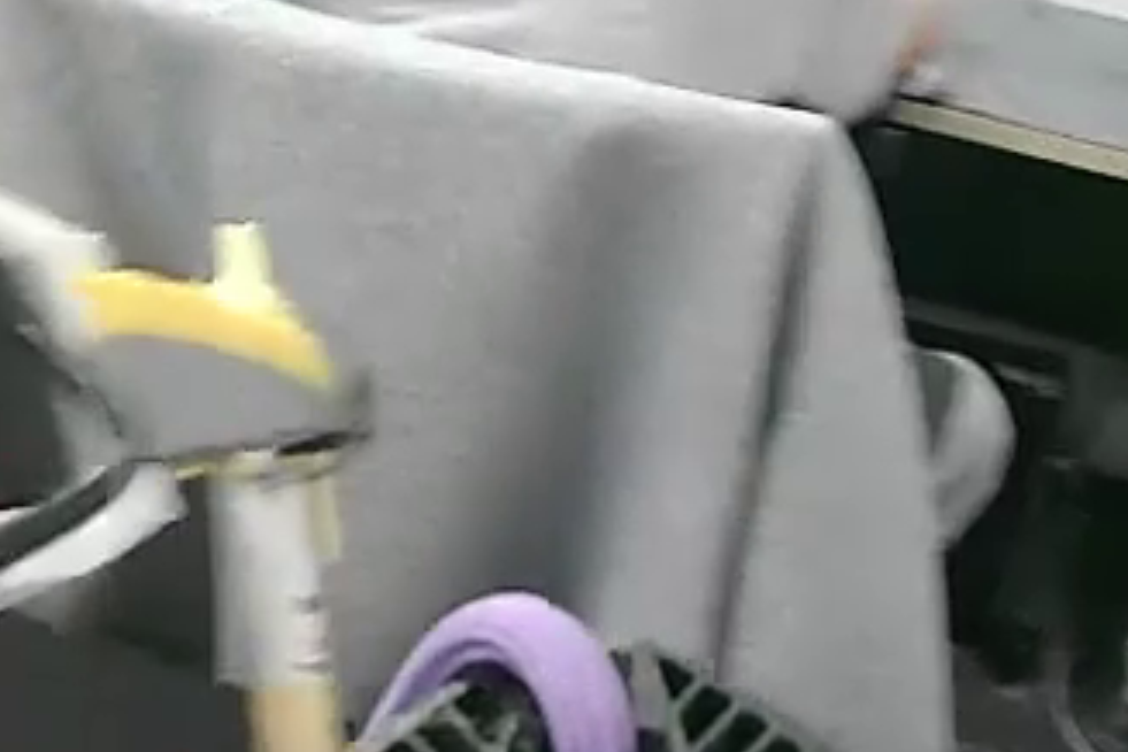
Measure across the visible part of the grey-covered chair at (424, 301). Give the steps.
Real size ≈ 29.0 cm
Edge pixels: (338, 654), (484, 58)
Apparent size = √((484 − 338)² + (654 − 58)²) = 614 px
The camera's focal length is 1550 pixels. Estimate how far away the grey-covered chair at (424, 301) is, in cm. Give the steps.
Depth = focal length × real size ÷ apparent size = 1550 × 29.0 ÷ 614 = 73.2 cm
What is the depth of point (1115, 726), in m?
1.871
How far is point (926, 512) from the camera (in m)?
0.732
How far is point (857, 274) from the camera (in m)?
0.685
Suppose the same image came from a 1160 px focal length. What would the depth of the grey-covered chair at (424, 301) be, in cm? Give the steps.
Depth = focal length × real size ÷ apparent size = 1160 × 29.0 ÷ 614 = 54.8 cm
